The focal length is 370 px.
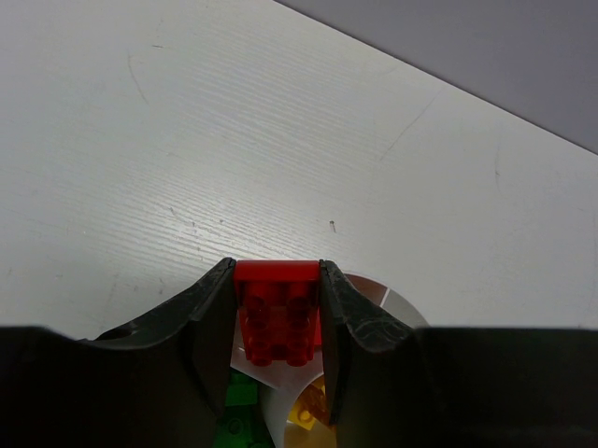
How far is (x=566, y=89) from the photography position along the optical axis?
33.5 cm

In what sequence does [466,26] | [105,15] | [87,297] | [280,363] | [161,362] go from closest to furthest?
[161,362] < [280,363] < [87,297] < [105,15] < [466,26]

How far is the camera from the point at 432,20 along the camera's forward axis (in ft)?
1.06

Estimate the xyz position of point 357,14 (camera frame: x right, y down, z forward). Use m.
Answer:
(0.057, -0.187, 0.318)

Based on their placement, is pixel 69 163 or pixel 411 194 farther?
pixel 411 194

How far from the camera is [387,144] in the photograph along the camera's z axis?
1.054 ft

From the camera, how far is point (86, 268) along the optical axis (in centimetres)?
25.4

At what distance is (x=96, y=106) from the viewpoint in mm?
270

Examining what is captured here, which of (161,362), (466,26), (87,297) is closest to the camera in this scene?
(161,362)

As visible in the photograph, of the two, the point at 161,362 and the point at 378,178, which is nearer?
the point at 161,362

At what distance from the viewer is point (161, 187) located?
0.896ft

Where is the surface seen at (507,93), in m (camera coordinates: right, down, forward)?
(0.205, -0.127, 0.344)

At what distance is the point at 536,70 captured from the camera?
12.97 inches

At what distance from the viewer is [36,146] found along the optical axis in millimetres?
257

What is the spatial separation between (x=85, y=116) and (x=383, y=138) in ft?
0.78

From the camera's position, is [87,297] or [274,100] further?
[274,100]

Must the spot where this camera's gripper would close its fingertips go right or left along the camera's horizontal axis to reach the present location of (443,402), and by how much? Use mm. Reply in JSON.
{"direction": "right", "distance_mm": 20}

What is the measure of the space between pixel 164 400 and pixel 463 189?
330 mm

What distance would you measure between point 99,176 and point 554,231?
0.41 m

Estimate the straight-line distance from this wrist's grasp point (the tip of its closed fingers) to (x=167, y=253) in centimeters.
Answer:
14.6

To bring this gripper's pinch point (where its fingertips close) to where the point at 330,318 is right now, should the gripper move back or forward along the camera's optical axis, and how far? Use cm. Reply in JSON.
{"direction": "back", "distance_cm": 5.0}

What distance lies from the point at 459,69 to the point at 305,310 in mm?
305

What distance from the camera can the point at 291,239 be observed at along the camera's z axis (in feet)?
0.95

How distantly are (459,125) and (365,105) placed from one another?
0.311 feet

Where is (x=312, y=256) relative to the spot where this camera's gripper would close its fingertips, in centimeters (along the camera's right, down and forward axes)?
(2.2, 0.6, 14.3)

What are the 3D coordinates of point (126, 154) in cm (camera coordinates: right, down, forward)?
(-12.3, -5.4, 27.0)

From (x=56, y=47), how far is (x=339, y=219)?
0.824 feet
